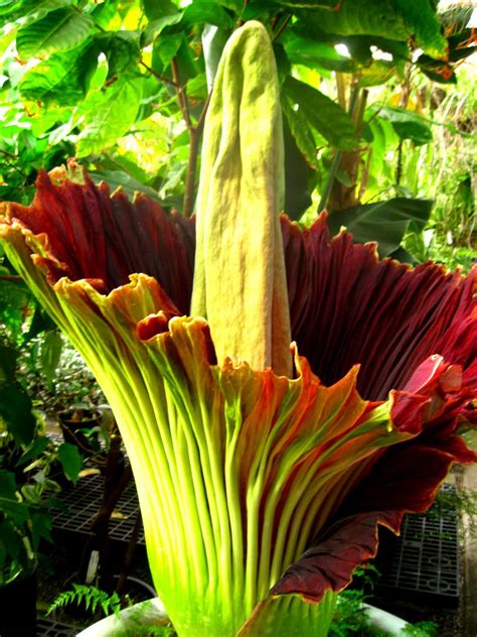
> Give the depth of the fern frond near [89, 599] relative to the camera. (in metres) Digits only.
2.05
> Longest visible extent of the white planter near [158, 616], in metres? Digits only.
0.59
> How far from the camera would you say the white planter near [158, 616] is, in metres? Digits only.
1.96
